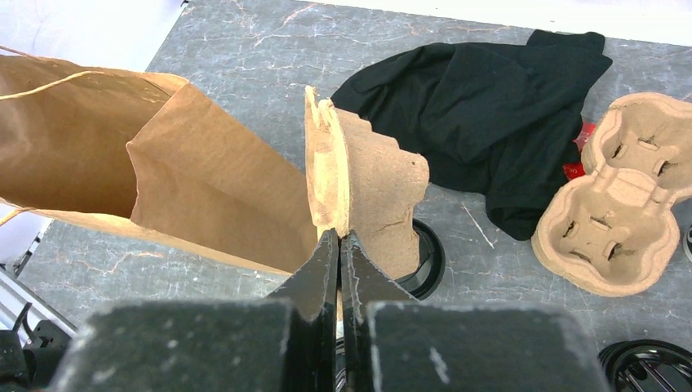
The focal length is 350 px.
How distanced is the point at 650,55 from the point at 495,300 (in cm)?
37.8

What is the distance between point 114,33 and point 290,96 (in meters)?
0.457

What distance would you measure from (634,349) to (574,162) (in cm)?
20.0

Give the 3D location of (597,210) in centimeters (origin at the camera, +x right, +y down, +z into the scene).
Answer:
(26.5, 1.4, 36.5)

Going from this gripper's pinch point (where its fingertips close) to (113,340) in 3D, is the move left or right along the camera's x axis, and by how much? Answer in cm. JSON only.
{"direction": "left", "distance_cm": 1.9}

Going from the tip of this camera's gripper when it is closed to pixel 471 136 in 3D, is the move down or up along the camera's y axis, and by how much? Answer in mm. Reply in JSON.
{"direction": "up", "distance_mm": 87}

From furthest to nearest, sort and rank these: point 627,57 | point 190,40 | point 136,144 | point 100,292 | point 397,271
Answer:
1. point 190,40
2. point 100,292
3. point 627,57
4. point 136,144
5. point 397,271

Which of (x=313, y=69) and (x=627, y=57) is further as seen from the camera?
(x=313, y=69)

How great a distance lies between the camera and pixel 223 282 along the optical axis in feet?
1.737

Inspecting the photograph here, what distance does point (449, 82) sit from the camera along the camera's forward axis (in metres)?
0.438

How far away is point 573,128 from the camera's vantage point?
0.404 metres

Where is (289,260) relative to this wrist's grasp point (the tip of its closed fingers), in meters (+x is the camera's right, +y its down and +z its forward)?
(-0.061, 0.054, 0.249)

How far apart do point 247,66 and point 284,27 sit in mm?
103

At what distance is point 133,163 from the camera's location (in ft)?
0.738

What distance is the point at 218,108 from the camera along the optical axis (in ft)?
0.888

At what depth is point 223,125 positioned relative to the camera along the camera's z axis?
279mm

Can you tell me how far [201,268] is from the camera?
21.57 inches

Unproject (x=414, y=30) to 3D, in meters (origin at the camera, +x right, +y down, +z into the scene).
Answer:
(0.115, -0.274, 0.578)

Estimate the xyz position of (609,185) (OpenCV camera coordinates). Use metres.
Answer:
(0.269, -0.012, 0.353)

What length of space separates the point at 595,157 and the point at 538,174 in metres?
0.056

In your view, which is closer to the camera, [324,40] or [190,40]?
[324,40]

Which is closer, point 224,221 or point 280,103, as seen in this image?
point 224,221

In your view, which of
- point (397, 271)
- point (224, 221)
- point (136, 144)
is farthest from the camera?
point (224, 221)

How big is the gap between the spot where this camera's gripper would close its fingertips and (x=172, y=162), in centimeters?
16.8

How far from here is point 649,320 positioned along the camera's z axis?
0.368m

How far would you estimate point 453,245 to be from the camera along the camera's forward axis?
45.0cm

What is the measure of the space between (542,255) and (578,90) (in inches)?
7.97
